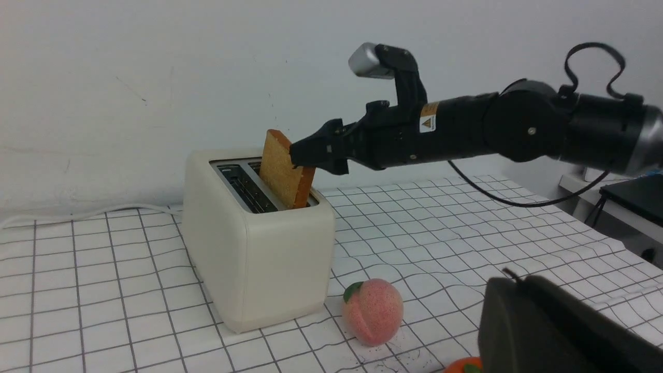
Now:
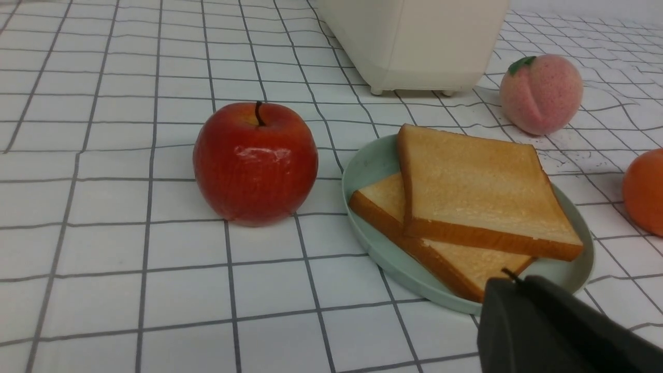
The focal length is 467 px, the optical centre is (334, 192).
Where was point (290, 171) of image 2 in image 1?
out of view
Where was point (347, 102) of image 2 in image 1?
[212, 348]
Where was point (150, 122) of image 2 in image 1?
out of view
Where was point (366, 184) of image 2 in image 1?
out of view
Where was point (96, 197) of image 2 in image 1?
out of view
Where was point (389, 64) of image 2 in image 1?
[243, 316]
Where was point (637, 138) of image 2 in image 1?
[458, 320]
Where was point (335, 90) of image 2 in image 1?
[201, 336]
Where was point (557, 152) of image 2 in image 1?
[392, 358]
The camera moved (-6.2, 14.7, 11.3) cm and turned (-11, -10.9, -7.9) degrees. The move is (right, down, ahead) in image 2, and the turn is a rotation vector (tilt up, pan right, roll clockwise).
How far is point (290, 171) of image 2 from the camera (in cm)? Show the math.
Match in image 1: out of view, so can't triangulate
Depth by eye ~ 27.8 cm
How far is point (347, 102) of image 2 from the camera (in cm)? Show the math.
Match in image 1: (212, 348)
Lens distortion: small
Without the rotation = (212, 348) rotated by (11, 10.9, 7.9) degrees = (294, 239)
Parallax in y = 239 - 102 = 137 px
Pixels from centre = 239 - 192 = 47 px
Depth = (focal length * move down - pixels from centre * move ahead) / parallax = (467 * 14.7 - 47 * 11.3) / 137 = (6864.9 - 531.1) / 137 = 6333.8 / 137 = 46.2 cm
